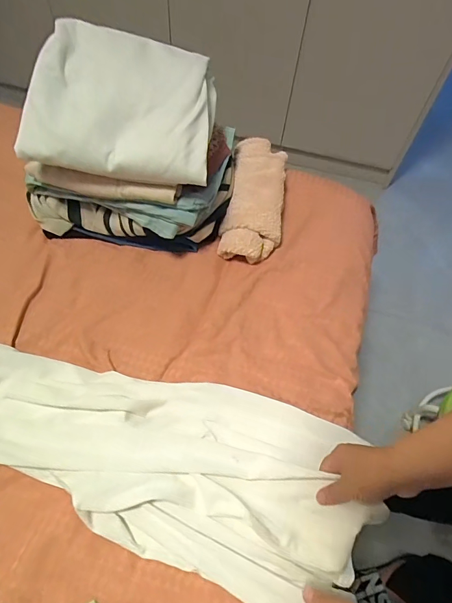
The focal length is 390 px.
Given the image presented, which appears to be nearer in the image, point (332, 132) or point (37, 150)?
point (37, 150)

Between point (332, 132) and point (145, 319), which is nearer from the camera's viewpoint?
point (145, 319)

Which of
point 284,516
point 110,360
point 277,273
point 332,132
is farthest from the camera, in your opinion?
point 332,132

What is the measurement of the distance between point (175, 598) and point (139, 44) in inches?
29.06

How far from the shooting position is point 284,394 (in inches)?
22.56

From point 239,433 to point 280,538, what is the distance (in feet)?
0.428

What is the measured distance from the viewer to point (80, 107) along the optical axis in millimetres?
541

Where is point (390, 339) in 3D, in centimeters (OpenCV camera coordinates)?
(51.7, 11.9, 123.0)

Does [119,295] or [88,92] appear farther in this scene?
[119,295]

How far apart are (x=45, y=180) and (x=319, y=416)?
550 millimetres

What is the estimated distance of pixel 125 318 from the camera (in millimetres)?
638

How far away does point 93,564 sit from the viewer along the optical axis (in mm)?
448

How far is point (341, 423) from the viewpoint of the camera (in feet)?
1.863

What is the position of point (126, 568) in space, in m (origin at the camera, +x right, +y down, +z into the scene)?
(-0.114, 0.306, 0.450)

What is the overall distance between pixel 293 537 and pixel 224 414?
0.551ft

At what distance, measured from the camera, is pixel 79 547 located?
456 millimetres

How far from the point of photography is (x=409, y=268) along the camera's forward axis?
1.443 metres

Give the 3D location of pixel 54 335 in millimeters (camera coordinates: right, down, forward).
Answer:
(-269, 53, 614)

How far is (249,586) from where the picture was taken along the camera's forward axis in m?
0.445

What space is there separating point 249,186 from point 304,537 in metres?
0.537

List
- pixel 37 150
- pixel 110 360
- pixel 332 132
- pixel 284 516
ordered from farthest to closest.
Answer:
pixel 332 132 > pixel 110 360 > pixel 37 150 > pixel 284 516

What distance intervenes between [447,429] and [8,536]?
50.4 cm

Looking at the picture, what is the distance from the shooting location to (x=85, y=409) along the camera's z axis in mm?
527
